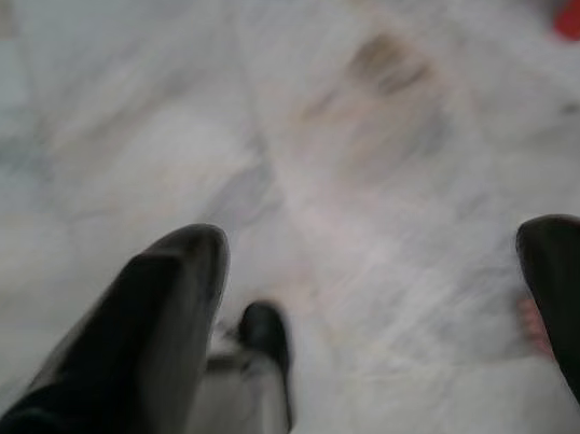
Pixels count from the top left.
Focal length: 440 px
The 3D distance between pixel <464, 423> and pixel <378, 108> comes to 489 mm.
The estimated depth of pixel <479, 169> from the camera is 665 mm.
As the crow flies, pixel <293, 221> to pixel <295, 131> is 137 mm.
Looking through the camera, pixel <293, 221> is about 659 mm away.
In this image, the depth of pixel <382, 298> is roughly 644 mm.
The distance between the lens and pixel <378, 108> is 670 mm.
The camera sees pixel <295, 131> at a depth of 669 mm.
